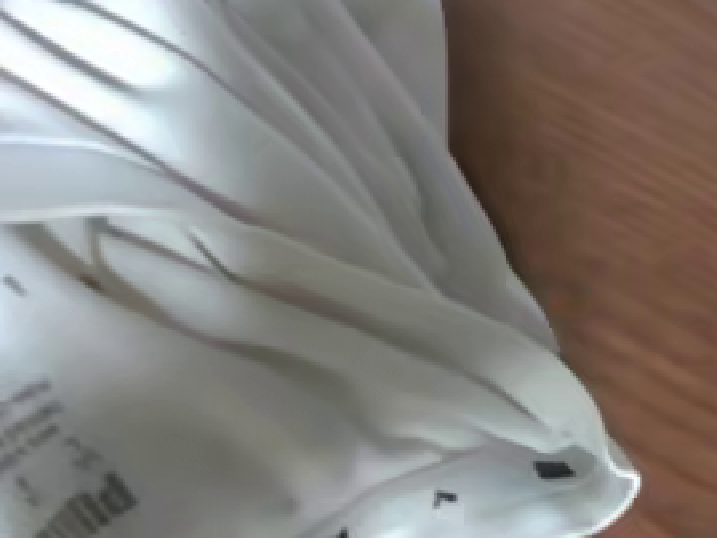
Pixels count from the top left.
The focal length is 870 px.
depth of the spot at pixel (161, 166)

141 millimeters

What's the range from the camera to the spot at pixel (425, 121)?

185 millimeters

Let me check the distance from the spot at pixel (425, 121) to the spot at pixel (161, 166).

64 millimeters

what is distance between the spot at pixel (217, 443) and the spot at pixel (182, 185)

41 millimeters

